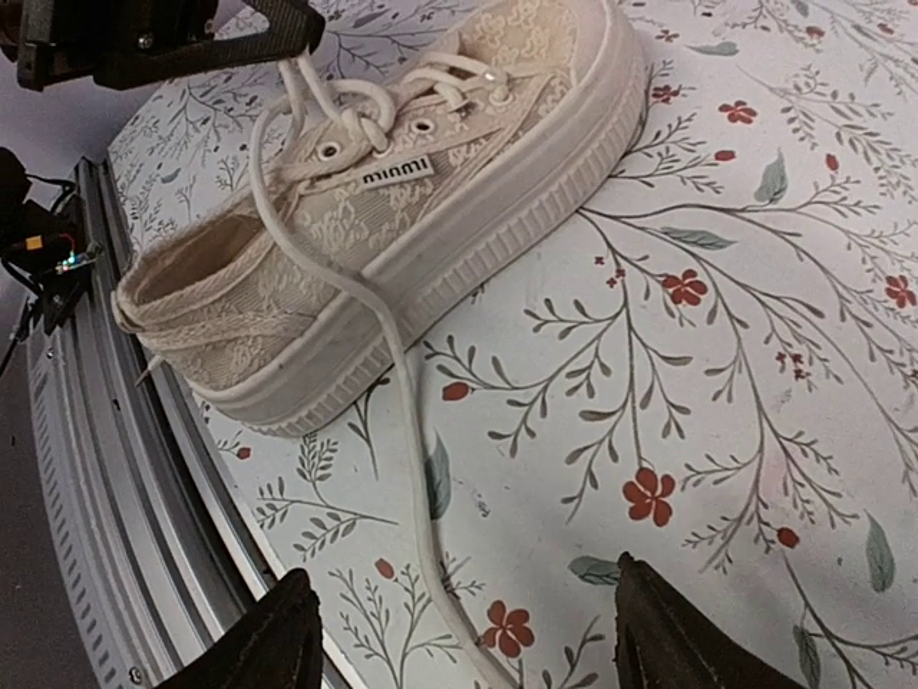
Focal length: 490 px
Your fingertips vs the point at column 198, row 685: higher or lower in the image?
higher

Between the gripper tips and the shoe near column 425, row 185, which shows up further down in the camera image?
the gripper tips

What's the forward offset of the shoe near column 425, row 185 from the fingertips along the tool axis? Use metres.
approx. 0.099 metres

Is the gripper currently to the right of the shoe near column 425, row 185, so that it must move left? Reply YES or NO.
YES

